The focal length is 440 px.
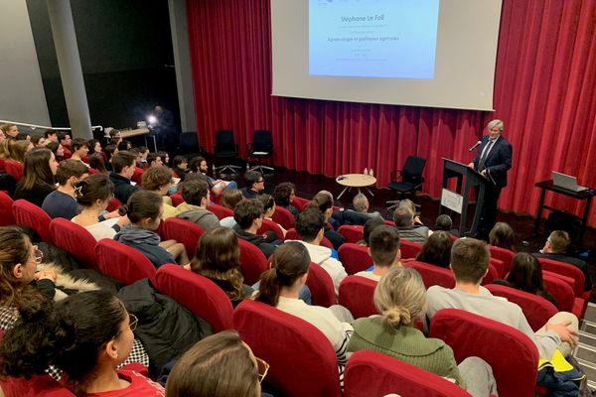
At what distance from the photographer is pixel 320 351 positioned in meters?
1.65

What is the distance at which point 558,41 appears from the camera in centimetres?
540

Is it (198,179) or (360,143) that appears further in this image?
(360,143)

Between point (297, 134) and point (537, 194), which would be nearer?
point (537, 194)

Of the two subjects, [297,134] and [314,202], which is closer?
[314,202]

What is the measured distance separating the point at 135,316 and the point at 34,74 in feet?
25.3

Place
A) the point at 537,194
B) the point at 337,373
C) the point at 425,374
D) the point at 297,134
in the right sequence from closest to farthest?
1. the point at 425,374
2. the point at 337,373
3. the point at 537,194
4. the point at 297,134

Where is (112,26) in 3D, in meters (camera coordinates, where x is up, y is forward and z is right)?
(3.37, 8.52, -3.62)

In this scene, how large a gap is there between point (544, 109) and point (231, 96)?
235 inches

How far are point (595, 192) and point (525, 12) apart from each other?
8.08ft

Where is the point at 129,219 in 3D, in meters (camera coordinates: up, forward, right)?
(-0.14, 2.95, -1.14)

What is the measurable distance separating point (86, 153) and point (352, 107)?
4315 millimetres

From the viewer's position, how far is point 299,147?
28.4 ft

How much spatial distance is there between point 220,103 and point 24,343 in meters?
8.86

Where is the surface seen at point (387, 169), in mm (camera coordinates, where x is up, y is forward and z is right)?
(507, 7535, 1556)

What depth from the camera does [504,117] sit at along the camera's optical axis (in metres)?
6.10

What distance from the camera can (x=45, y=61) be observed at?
783 centimetres

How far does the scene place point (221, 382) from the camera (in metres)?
1.02

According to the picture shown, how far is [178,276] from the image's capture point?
2143 mm

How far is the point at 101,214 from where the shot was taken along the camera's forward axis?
375cm

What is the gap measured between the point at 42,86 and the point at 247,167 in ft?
13.2

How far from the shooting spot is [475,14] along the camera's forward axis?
19.1 ft

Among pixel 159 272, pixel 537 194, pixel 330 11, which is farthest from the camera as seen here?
pixel 330 11
